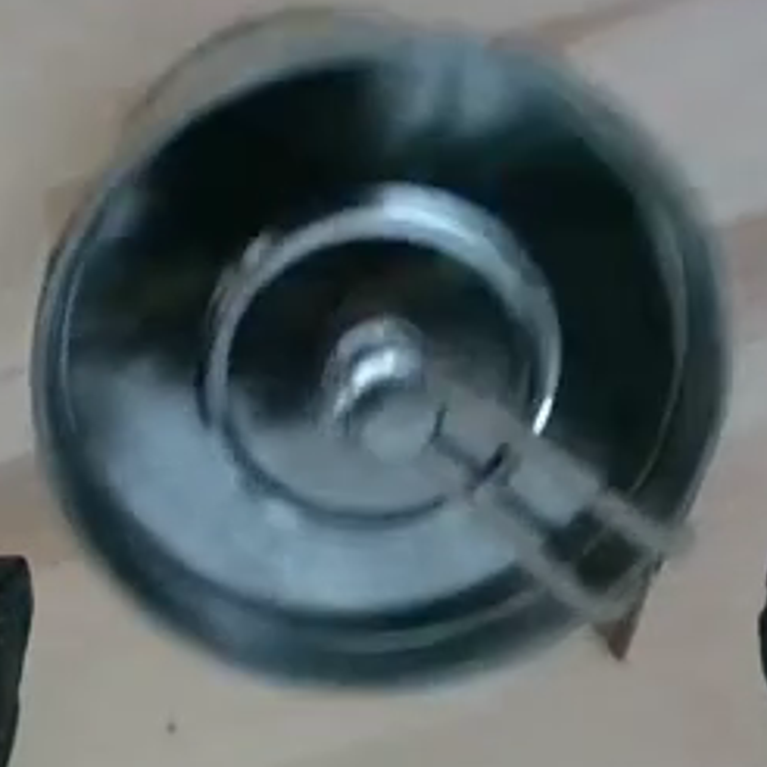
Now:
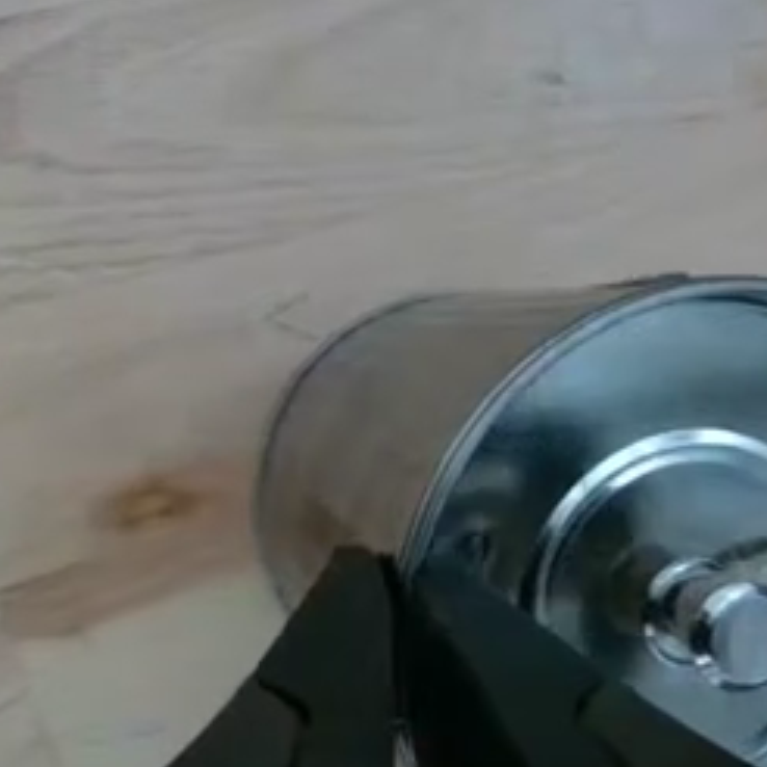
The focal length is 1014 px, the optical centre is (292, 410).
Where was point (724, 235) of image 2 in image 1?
out of view
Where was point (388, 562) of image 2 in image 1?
on the gripper
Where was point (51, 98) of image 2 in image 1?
out of view
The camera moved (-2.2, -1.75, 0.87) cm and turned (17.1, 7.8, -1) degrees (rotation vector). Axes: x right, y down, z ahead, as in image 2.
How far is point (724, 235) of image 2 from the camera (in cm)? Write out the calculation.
In image 1: out of view, so can't triangulate
Estimated depth: about 18.6 cm
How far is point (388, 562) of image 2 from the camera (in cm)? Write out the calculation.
In image 1: it moves with the camera, so can't triangulate
Estimated depth: about 10.4 cm
